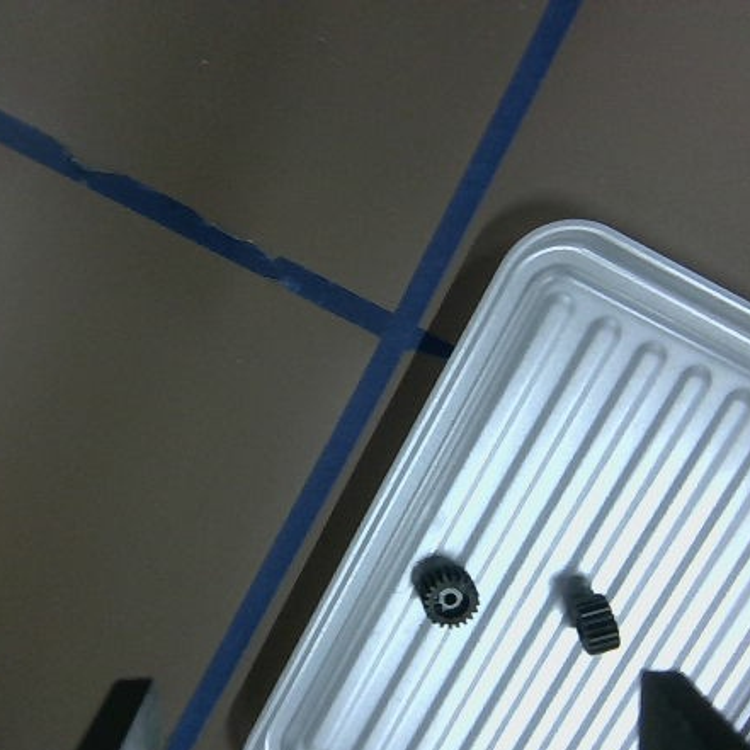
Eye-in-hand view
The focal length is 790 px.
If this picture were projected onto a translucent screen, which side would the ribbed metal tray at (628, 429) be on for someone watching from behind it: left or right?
left

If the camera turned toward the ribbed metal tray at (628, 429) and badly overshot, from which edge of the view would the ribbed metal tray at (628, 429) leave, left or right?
left

